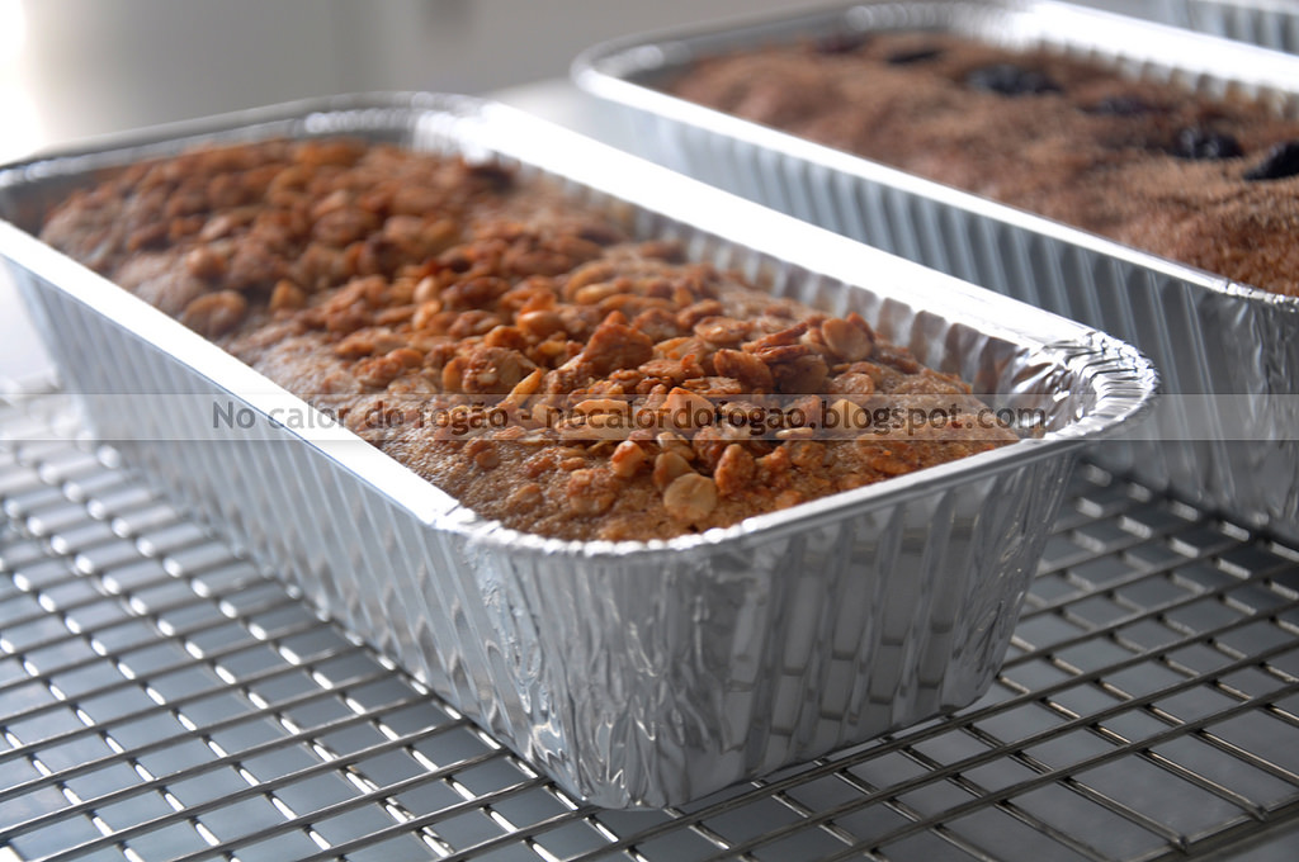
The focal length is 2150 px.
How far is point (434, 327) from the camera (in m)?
0.326
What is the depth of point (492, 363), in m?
0.309
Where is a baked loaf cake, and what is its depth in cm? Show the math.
Pixel: (509, 335)
Opposite edges: (65, 203), (1009, 436)
Size in pixels = sqrt((1009 - 65)**2 + (436 - 203)**2) = 972 px
True size ~ 14.5 cm
Distance = focal length * true size / size in pixels = 2150 * 14.5 / 972 = 32.1 cm
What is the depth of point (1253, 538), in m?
0.333
